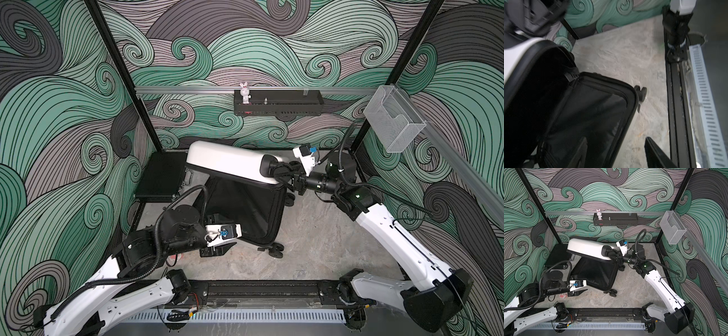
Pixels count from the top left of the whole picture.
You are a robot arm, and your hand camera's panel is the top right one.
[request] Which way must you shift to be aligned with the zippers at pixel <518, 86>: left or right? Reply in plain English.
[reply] With respect to the fingers, the zippers at pixel <518, 86> is located on the left.
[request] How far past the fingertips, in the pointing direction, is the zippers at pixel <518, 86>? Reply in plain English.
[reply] Counting only the direction the gripper points, the zippers at pixel <518, 86> is ahead of the jaw tips by 2.6 inches.
